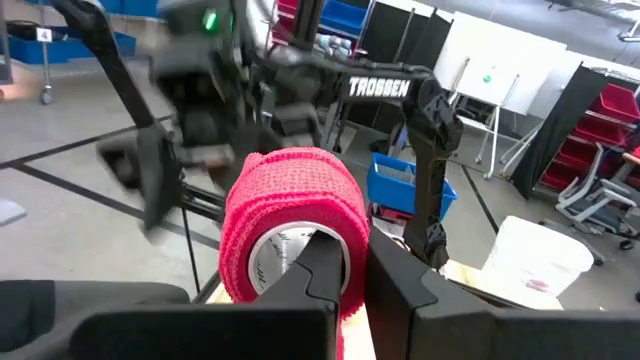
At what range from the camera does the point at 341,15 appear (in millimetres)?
3817

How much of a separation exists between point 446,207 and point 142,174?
213.8 cm

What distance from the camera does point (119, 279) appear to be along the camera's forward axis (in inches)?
60.36

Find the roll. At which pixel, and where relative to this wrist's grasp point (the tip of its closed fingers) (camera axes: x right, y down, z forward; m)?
(295, 216), offset (-0.017, -0.009, -0.023)

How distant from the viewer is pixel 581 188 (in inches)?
118.93

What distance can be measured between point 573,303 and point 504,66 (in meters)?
2.95

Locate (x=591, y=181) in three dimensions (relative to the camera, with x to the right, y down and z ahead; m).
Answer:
(2.521, -0.002, 2.986)

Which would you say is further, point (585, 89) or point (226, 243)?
point (585, 89)

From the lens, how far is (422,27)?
3.79 meters

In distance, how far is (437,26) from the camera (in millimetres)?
3715

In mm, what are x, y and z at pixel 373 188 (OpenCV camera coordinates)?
(341, 44, 2128)

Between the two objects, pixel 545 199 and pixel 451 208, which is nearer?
pixel 451 208

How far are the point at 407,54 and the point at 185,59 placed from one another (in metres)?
4.16

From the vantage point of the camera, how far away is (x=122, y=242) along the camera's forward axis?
5.681 ft

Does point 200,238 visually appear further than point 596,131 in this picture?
No

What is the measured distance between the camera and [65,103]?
2.97 meters

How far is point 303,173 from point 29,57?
3794mm

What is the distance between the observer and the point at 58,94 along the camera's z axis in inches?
121.73
